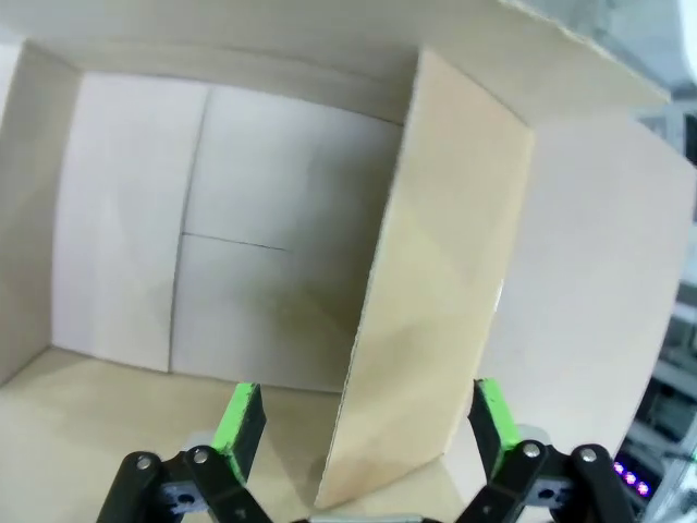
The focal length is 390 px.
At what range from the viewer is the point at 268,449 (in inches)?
9.91

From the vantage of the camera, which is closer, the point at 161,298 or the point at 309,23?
the point at 309,23

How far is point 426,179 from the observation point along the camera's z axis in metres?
0.174

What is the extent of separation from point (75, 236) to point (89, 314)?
6.9 cm

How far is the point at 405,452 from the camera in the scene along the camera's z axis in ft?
0.747

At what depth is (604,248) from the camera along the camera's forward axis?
1.263 ft

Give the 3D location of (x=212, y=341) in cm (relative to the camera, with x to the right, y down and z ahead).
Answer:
(-11.7, 6.0, 32.2)

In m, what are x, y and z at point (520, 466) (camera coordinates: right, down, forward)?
(0.045, 0.051, 0.087)

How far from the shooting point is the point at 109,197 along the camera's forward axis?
282mm

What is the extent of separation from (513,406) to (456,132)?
341mm

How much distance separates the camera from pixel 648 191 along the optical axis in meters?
0.386

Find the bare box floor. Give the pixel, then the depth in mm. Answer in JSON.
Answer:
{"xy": [219, 241], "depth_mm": 309}

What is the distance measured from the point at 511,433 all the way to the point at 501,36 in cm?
13.9

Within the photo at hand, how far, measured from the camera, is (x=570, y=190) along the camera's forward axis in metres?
0.361

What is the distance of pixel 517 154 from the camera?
0.221m

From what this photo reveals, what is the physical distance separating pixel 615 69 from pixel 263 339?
0.312 metres

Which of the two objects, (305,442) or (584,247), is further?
(584,247)

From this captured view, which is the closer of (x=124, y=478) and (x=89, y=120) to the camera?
(x=124, y=478)
